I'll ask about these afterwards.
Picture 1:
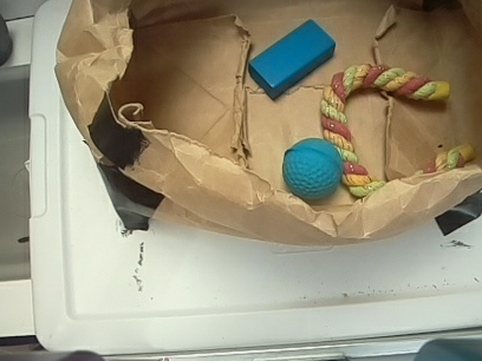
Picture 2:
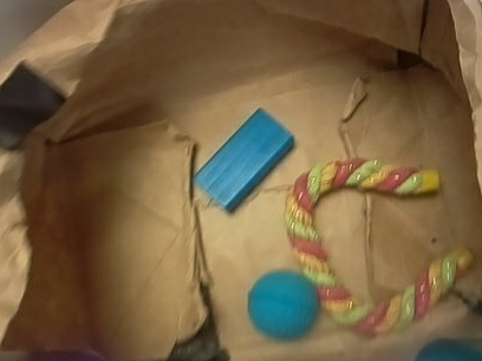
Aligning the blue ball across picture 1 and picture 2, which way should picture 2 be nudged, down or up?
up

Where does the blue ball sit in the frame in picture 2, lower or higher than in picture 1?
lower

